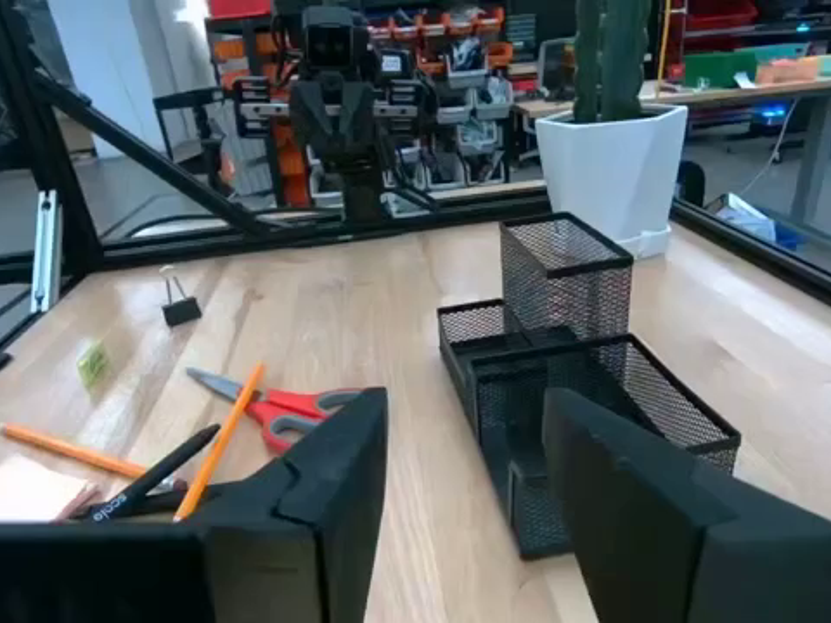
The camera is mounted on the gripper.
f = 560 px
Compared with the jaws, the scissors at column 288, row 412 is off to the left.
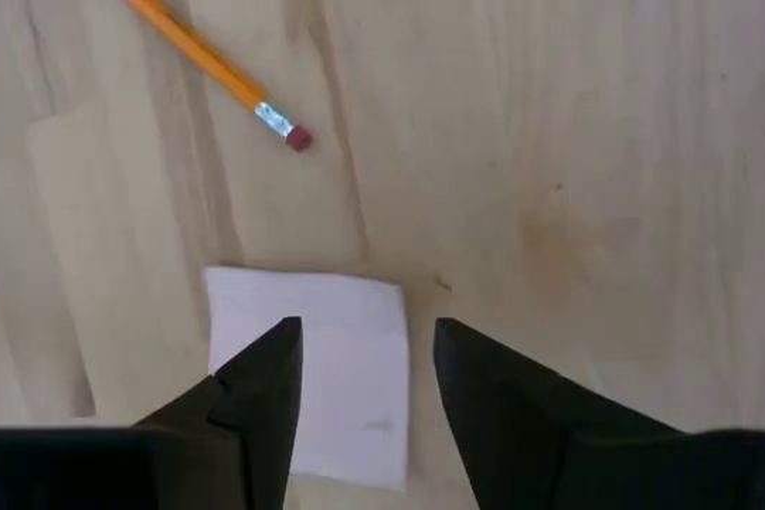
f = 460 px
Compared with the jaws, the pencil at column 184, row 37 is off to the left.
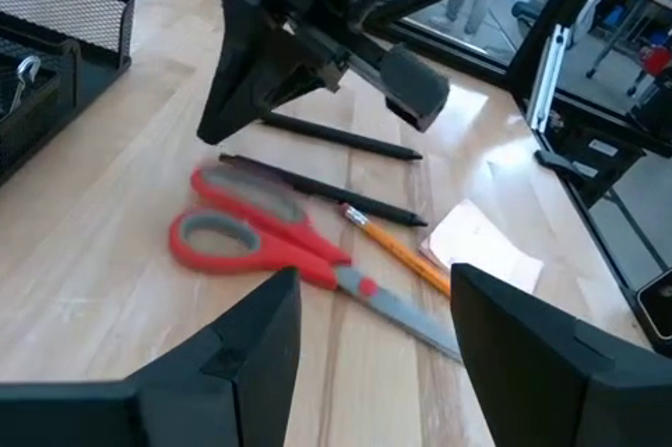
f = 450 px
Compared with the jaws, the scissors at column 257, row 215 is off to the left.
